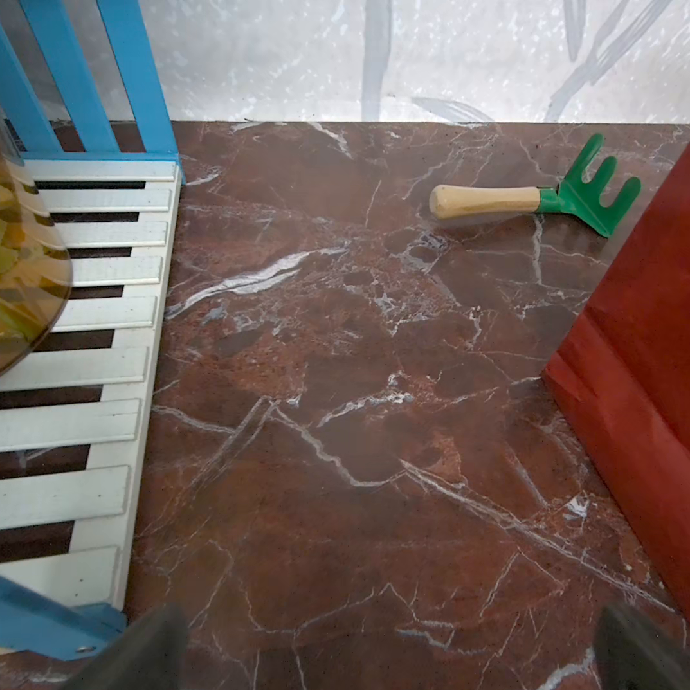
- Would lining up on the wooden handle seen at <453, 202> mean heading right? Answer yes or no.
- Yes.
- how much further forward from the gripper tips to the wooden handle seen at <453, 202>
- In the gripper's forward direction, the gap from the tips to the wooden handle seen at <453, 202> measures 10.7 inches.
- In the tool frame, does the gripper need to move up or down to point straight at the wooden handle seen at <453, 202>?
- To aim directly at the wooden handle seen at <453, 202>, the end effector must shift, in its own frame, up.
